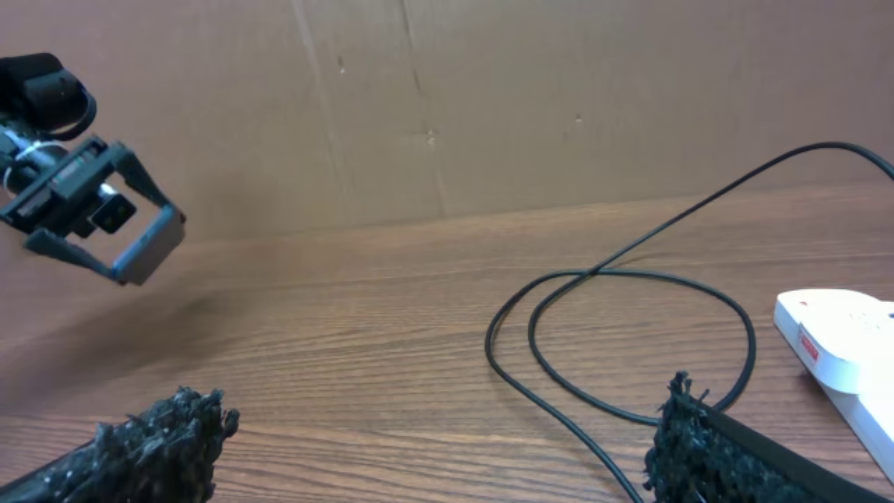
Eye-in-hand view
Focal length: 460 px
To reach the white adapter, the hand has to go right.
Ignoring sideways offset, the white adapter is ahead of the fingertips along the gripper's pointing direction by 15.7cm.
